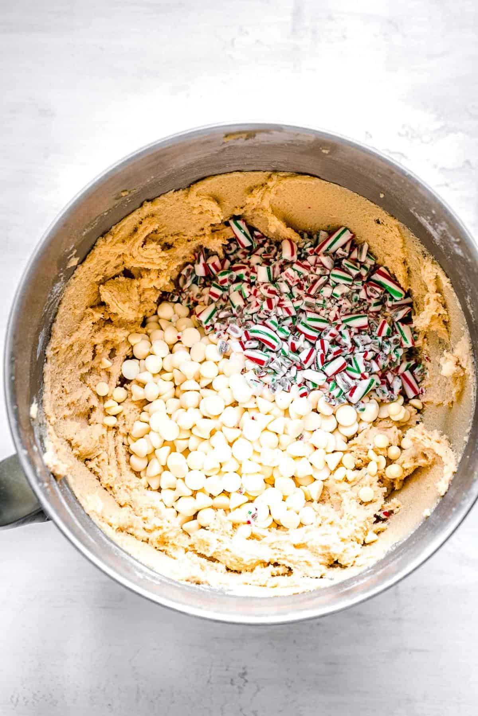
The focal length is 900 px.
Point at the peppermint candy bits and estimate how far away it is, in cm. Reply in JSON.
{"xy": [307, 314], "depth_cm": 40.6}
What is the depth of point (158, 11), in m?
0.419
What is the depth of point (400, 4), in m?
0.417
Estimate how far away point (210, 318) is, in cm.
41.3
